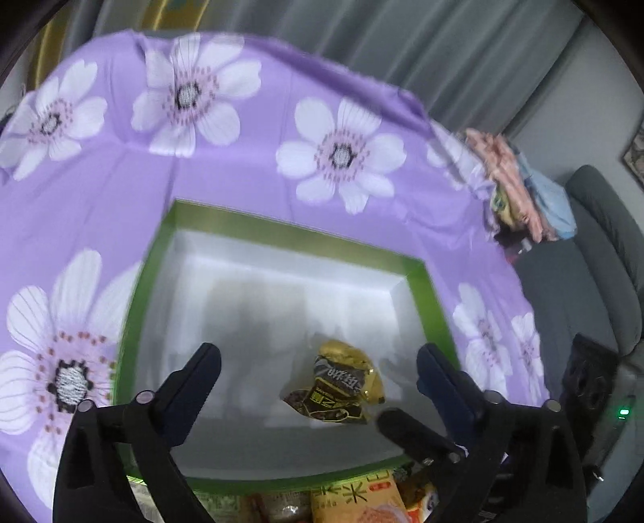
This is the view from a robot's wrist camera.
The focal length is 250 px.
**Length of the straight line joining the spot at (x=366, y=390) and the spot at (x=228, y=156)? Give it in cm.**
My estimate is 39.3 centimeters.

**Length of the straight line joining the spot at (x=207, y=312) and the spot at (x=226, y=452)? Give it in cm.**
My estimate is 12.1 centimeters.

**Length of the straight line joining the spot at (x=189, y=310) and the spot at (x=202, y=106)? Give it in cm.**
My estimate is 32.6 centimeters.

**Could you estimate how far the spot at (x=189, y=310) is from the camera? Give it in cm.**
19.6 centimeters from the camera.

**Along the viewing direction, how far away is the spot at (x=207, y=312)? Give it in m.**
Close to 0.203 meters.

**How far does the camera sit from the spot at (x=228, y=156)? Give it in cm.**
It's 36.3 centimeters away.

